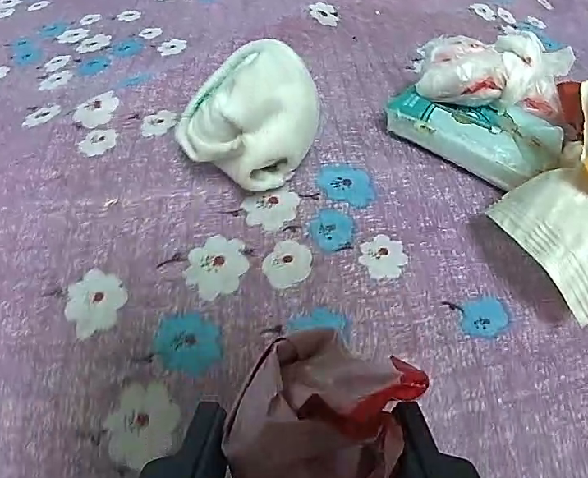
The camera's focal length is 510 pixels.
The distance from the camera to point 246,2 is 347 millimetres.
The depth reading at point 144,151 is 220 millimetres.
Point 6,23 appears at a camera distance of 331 millimetres.
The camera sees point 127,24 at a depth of 318 millimetres.
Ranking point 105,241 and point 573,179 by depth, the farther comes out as point 105,241.
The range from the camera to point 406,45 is 309 millimetres.
